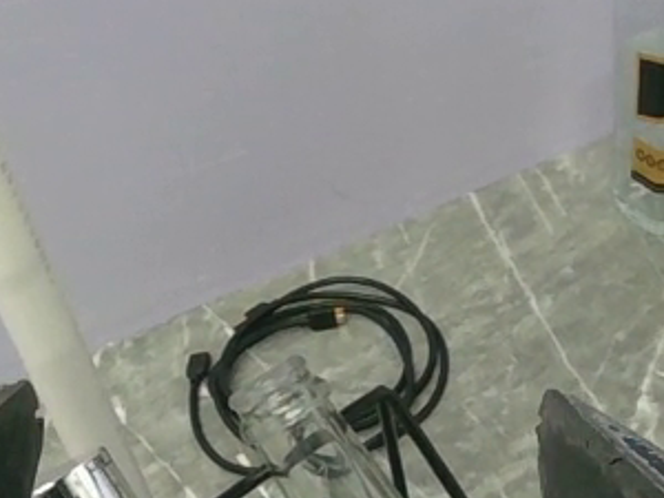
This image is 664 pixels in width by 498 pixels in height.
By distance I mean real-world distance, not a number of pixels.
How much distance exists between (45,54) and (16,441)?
0.52 m

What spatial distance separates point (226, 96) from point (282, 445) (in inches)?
16.42

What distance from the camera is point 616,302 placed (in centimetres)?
66.8

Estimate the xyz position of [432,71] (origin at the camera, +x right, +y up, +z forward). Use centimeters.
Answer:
(7.7, 13.5, 74.2)

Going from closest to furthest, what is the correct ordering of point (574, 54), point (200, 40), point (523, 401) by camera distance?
point (523, 401), point (200, 40), point (574, 54)

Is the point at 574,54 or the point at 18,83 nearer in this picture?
the point at 18,83

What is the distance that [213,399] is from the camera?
64.3 cm

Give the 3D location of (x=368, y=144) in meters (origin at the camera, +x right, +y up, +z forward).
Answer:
(0.029, 0.080, 0.748)

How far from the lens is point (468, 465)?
0.57m

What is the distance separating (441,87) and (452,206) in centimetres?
10.0

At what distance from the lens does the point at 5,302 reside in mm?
350

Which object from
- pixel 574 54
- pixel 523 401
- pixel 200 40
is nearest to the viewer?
pixel 523 401

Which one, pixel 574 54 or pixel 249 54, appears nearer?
pixel 249 54

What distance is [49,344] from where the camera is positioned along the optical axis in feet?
1.19

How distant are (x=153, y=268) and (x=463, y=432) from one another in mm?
267

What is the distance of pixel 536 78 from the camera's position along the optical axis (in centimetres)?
78.7

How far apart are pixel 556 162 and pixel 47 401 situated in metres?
0.55

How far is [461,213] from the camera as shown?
783mm

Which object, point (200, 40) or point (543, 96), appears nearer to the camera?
point (200, 40)

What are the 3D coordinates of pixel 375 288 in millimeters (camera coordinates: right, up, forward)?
(32, -30, 714)

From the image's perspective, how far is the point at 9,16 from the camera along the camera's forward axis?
59.4 centimetres

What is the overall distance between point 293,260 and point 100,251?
0.508ft

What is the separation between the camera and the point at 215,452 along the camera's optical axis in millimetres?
610
